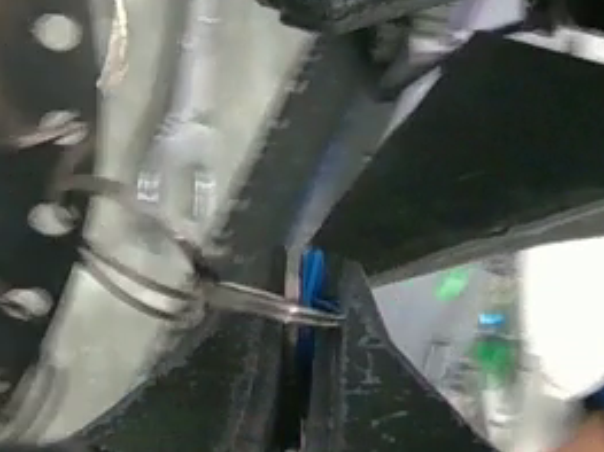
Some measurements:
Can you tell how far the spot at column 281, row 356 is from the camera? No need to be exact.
Estimated at 10 cm.

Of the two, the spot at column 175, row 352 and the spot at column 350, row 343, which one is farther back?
I think the spot at column 175, row 352.

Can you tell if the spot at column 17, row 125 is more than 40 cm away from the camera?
no

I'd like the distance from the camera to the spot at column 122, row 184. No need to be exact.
33 cm or so.

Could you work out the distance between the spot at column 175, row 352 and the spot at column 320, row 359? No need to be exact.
I'd say 29 cm.

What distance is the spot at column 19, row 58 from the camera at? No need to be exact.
I'd say 26 cm.

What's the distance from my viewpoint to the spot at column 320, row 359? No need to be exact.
The camera is 10 cm from the spot at column 320, row 359.

